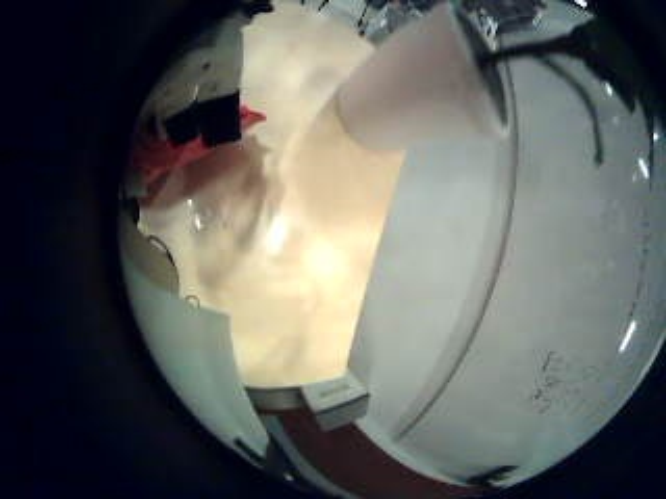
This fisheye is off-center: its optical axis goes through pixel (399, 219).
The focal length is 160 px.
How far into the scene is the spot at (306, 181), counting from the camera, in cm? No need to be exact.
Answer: about 20 cm
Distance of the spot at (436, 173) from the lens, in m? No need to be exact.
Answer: about 0.80 m
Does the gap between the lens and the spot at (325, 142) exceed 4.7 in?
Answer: yes
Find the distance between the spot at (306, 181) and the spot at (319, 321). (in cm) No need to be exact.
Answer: about 25 cm
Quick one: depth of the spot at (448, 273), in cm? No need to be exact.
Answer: about 65 cm
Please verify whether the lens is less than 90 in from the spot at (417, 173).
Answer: yes
